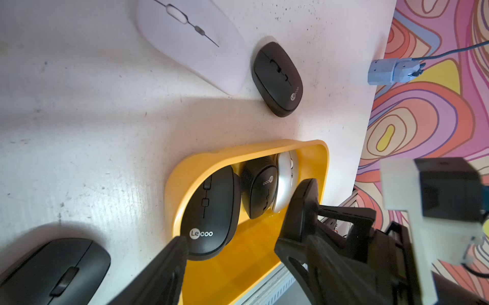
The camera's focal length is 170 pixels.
[request] After rotating the photo 90 degrees clockwise, is the white mouse at pixel (186, 28) lower or higher than the black mouse at pixel (275, 75)?
[reply] higher
[request] Would a stick that only spans the distance from the camera to the white mouse at pixel (186, 28) be long enough to touch the black mouse at pixel (275, 75) from the camera?
[reply] no
[request] Putting the black mouse at pixel (275, 75) and the white mouse at pixel (186, 28) in a lunchbox without changing their sideways order in the image, on which side does the black mouse at pixel (275, 75) end up: right or left?
[reply] right
